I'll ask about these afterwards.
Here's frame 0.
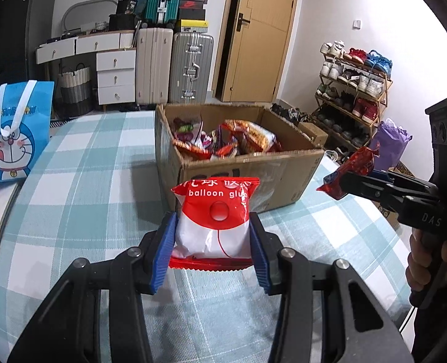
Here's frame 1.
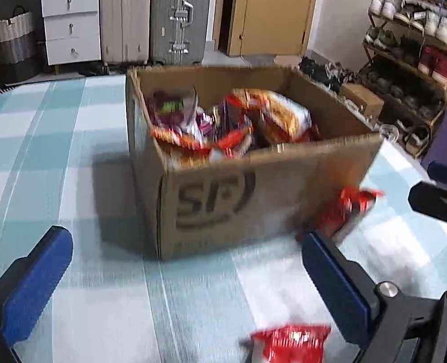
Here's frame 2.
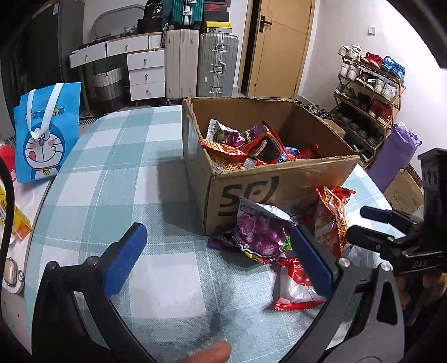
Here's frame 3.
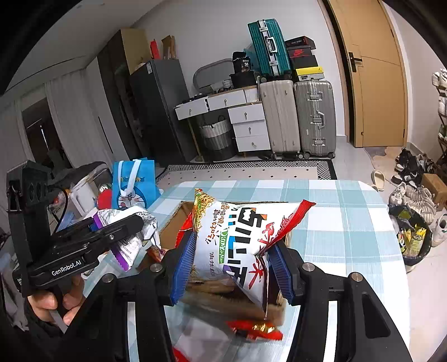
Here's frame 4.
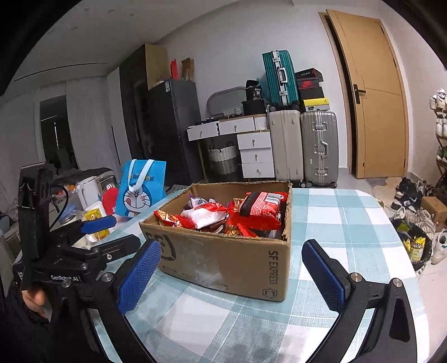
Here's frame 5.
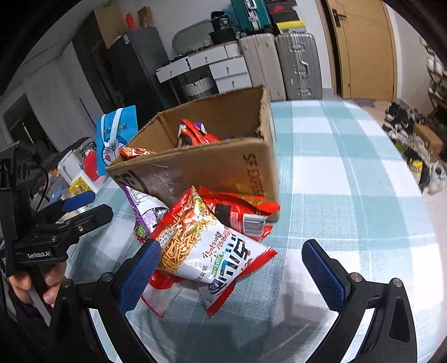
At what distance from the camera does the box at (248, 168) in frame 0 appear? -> Approx. 236 millimeters.
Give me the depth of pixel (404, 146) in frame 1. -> Approx. 1746 millimeters.
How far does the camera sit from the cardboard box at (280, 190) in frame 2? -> Approx. 189 millimeters.
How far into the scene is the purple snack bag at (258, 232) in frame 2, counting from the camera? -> Approx. 184 millimeters.
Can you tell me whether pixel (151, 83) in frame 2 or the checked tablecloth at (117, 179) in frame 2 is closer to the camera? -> The checked tablecloth at (117, 179) in frame 2.
